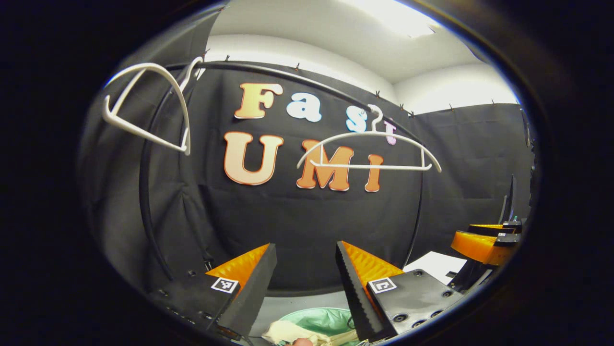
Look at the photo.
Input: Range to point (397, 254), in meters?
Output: It's about 1.137 m away.
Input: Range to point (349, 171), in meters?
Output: It's about 0.944 m away.
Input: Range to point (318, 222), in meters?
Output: It's about 0.868 m away.
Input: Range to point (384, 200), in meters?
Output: It's about 1.048 m away.
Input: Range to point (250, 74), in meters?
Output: It's about 0.765 m away.
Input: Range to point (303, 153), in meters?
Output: It's about 0.854 m away.
